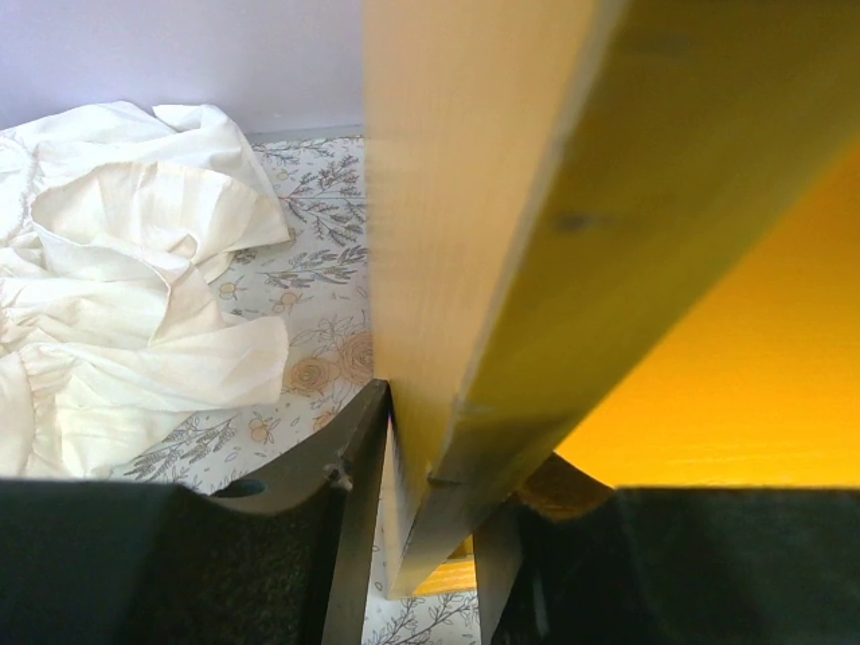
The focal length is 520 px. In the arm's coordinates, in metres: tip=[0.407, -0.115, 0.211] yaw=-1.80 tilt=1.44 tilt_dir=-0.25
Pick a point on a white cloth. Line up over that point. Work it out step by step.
White cloth: pixel (129, 204)
Going straight down, the gripper lands at: (385, 534)
Gap right in the image ≈ -0.188 m
Gap up in the image ≈ 0.198 m
Image right, in the arm's axes = (cos(yaw), sin(yaw)) = (cos(-1.80), sin(-1.80)) = (-0.227, -0.974)
Image up, in the arm's axes = (-sin(yaw), cos(yaw)) = (0.974, -0.227)
Move = gap right · image right + gap up · image up = -0.188 · (-0.227, -0.974) + 0.198 · (0.974, -0.227) = (0.236, 0.138) m
Goal = tip + move = (0.407, -0.115) + (0.236, 0.138) = (0.643, 0.023) m
Length of the move = √(0.236² + 0.138²) = 0.273 m
Lined up to begin with (within 0.02 m)? 0.273 ≥ 0.02, so no
